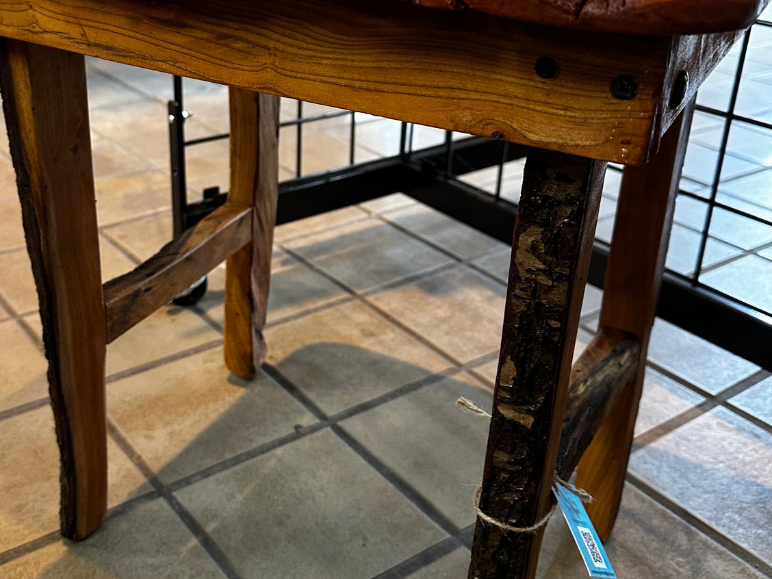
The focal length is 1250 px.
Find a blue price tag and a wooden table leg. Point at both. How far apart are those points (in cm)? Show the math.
Blue price tag: at (584, 532), depth: about 77.4 cm
Wooden table leg: at (521, 456), depth: about 74.3 cm
Gap in the image plane: about 6.8 cm
Depth gap = 77.4 - 74.3 = 3.1 cm
Total distance = sqrt(gap in the image plane^2 + depth gap^2) = sqrt(6.8^2 + 3.1^2) = 7.5 cm
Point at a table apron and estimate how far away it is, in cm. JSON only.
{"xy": [335, 49], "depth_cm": 68.8}
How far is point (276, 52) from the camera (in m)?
0.712
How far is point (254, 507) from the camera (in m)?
1.079
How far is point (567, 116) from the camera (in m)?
0.628
